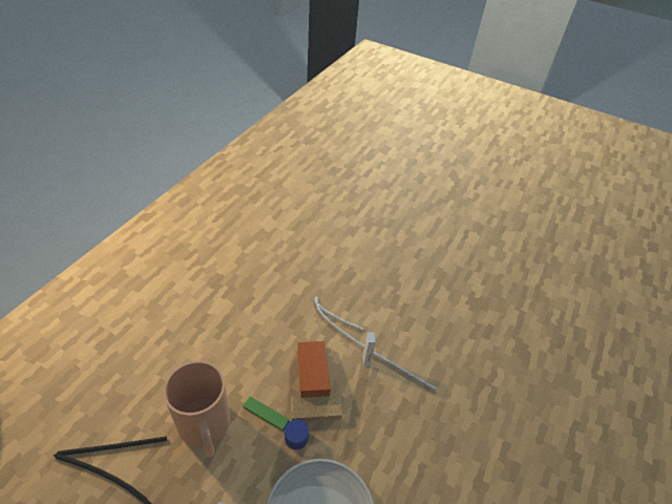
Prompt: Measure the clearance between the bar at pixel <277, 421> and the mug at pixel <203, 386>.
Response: 2.0 cm.

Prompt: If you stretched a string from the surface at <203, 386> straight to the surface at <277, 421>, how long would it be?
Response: 11.6 cm.

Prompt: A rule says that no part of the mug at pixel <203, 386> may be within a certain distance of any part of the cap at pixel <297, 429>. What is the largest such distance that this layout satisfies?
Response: 8.0 cm.

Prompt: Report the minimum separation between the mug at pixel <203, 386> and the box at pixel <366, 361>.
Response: 21.3 cm.

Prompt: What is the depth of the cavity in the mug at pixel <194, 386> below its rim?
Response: 9.5 cm.

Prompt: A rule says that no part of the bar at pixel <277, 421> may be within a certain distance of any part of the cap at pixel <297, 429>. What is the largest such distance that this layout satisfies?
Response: 0.5 cm.

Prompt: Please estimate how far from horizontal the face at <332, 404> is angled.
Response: 0 deg.

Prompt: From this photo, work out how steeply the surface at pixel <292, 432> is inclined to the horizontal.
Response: 1 deg.

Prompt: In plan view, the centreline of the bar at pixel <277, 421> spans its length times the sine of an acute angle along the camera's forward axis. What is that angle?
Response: 29 deg.

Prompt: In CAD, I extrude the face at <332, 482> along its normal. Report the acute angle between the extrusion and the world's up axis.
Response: 2 deg.

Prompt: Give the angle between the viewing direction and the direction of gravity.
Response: 44 deg.

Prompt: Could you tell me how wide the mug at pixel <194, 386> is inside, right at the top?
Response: 7.0 cm.

